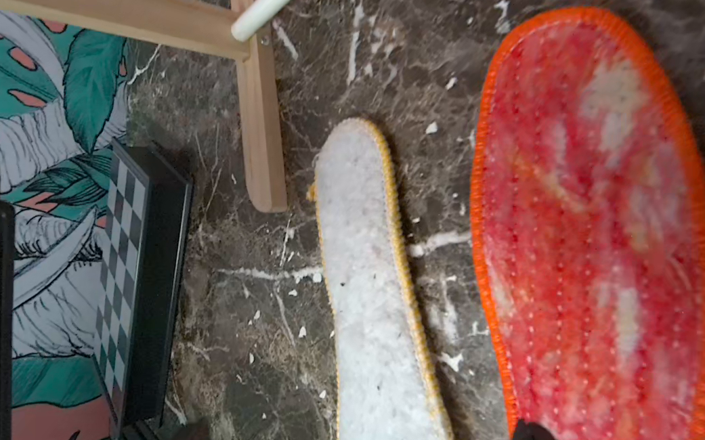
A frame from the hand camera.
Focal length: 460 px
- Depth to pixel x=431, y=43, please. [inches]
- 7.8 in
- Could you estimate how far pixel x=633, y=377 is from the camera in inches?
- 5.4 in
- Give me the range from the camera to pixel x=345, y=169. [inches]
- 9.0 in
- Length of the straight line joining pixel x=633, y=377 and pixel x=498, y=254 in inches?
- 2.1 in
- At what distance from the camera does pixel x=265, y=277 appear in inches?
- 12.2 in
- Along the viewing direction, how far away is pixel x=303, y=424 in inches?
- 11.2 in
